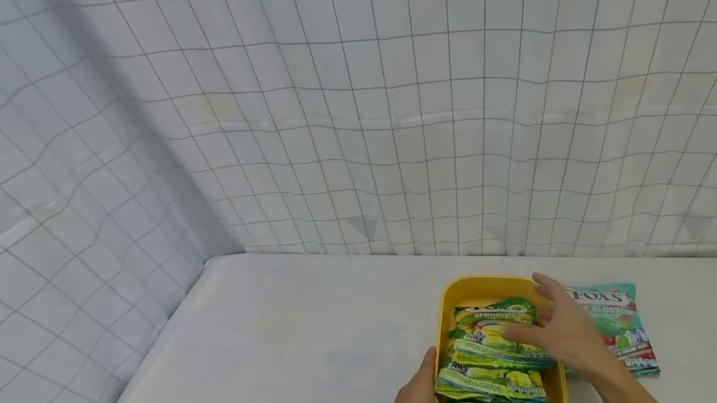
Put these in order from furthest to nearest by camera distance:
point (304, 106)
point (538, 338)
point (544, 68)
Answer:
point (304, 106)
point (544, 68)
point (538, 338)

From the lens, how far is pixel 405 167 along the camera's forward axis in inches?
24.67

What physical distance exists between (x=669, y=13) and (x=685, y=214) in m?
0.358

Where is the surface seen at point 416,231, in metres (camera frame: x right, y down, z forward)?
(0.104, 0.060, 0.714)

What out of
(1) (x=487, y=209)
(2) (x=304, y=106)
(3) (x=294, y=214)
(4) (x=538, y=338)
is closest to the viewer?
(4) (x=538, y=338)

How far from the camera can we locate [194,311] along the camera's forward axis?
0.747 meters

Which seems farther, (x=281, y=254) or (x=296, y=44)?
(x=281, y=254)

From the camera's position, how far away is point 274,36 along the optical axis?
21.23 inches

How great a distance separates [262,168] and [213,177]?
0.086 m

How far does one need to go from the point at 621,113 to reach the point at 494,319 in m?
0.362

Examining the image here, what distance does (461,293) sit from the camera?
2.011 ft

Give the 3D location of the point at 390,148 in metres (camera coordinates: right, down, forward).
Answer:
(0.049, -0.087, 0.607)

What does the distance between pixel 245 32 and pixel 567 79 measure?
16.00 inches

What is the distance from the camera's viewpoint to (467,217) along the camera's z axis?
679 mm

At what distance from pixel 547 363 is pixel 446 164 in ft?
1.120

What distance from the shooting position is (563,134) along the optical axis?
0.527 m

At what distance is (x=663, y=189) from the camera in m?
0.565

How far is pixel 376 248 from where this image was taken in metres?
0.767

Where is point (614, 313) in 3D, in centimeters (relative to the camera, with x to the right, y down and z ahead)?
(37.2, 18.2, 52.7)

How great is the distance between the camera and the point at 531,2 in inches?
17.47

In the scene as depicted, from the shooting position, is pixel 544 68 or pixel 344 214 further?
pixel 344 214

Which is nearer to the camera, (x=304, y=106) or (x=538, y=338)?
(x=538, y=338)

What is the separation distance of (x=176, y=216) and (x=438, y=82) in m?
0.513
